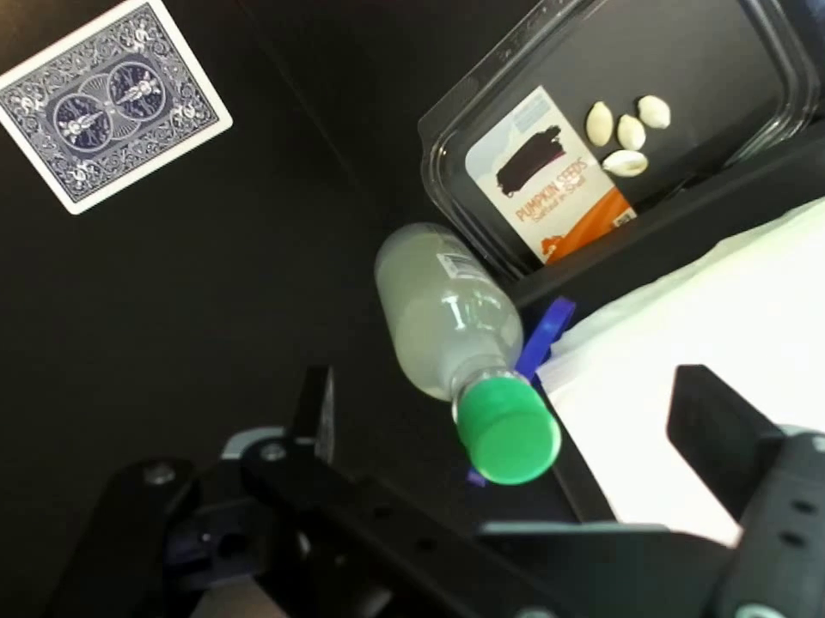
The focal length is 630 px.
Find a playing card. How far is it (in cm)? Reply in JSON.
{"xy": [105, 106], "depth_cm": 28.3}
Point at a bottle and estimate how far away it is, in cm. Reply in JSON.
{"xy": [453, 320], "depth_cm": 20.8}
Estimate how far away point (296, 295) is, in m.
0.324
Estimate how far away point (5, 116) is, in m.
0.280
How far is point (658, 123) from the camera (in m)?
0.300
